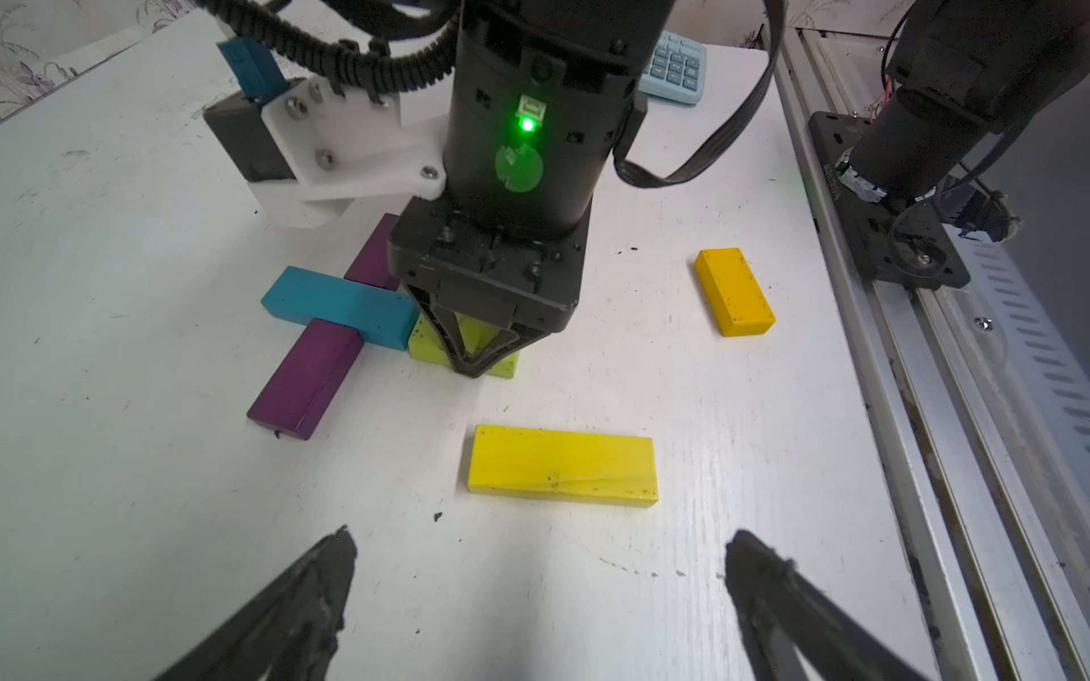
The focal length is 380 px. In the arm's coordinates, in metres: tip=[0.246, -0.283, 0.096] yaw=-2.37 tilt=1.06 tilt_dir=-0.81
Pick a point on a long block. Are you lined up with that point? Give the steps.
Long block: pixel (293, 400)
Going straight down, the gripper lands at: (535, 578)
Gap right in the image ≈ -0.125 m
Gap up in the image ≈ 0.073 m
Image right, in the arm's axes = (cos(yaw), sin(yaw)) = (cos(-2.37), sin(-2.37)) = (-0.717, -0.697)
Image up, in the arm's axes = (-sin(yaw), cos(yaw)) = (0.697, -0.717)
Move = gap right × image right + gap up × image up = -0.125 × (-0.717, -0.697) + 0.073 × (0.697, -0.717) = (0.141, 0.035) m
Target = tip + move = (0.246, -0.283) + (0.141, 0.035) = (0.387, -0.248) m
Distance to move = √(0.141² + 0.035²) = 0.145 m
Lined up (within 0.02 m)? 0.145 ≥ 0.02, so no
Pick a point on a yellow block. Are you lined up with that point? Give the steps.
Yellow block: pixel (543, 464)
Going straight down, the gripper lands at: (535, 578)
Gap right in the image ≈ 0.004 m
Gap up in the image ≈ 0.044 m
Image right, in the arm's axes = (cos(yaw), sin(yaw)) = (cos(-2.37), sin(-2.37)) = (-0.717, -0.697)
Image up, in the arm's axes = (-sin(yaw), cos(yaw)) = (0.697, -0.717)
Move = gap right × image right + gap up × image up = 0.004 × (-0.717, -0.697) + 0.044 × (0.697, -0.717) = (0.028, -0.034) m
Target = tip + move = (0.246, -0.283) + (0.028, -0.034) = (0.274, -0.317) m
Distance to move = √(0.028² + (-0.034)²) = 0.044 m
Lined up (within 0.02 m)? 0.044 ≥ 0.02, so no
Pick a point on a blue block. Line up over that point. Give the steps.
Blue block: pixel (308, 296)
Going straight down, the gripper lands at: (535, 578)
Gap right in the image ≈ -0.137 m
Gap up in the image ≈ 0.136 m
Image right, in the arm's axes = (cos(yaw), sin(yaw)) = (cos(-2.37), sin(-2.37)) = (-0.717, -0.697)
Image up, in the arm's axes = (-sin(yaw), cos(yaw)) = (0.697, -0.717)
Move = gap right × image right + gap up × image up = -0.137 × (-0.717, -0.697) + 0.136 × (0.697, -0.717) = (0.193, -0.002) m
Target = tip + move = (0.246, -0.283) + (0.193, -0.002) = (0.439, -0.285) m
Distance to move = √(0.193² + (-0.002)²) = 0.193 m
Already lined up (within 0.02 m)? 0.193 ≥ 0.02, so no
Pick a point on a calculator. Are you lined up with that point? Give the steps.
Calculator: pixel (671, 79)
Going straight down, the gripper lands at: (535, 578)
Gap right in the image ≈ 0.137 m
Gap up in the image ≈ 0.401 m
Image right, in the arm's axes = (cos(yaw), sin(yaw)) = (cos(-2.37), sin(-2.37)) = (-0.717, -0.697)
Image up, in the arm's axes = (-sin(yaw), cos(yaw)) = (0.697, -0.717)
Move = gap right × image right + gap up × image up = 0.137 × (-0.717, -0.697) + 0.401 × (0.697, -0.717) = (0.181, -0.383) m
Target = tip + move = (0.246, -0.283) + (0.181, -0.383) = (0.427, -0.666) m
Distance to move = √(0.181² + (-0.383)²) = 0.424 m
Lined up (within 0.02 m)? 0.424 ≥ 0.02, so no
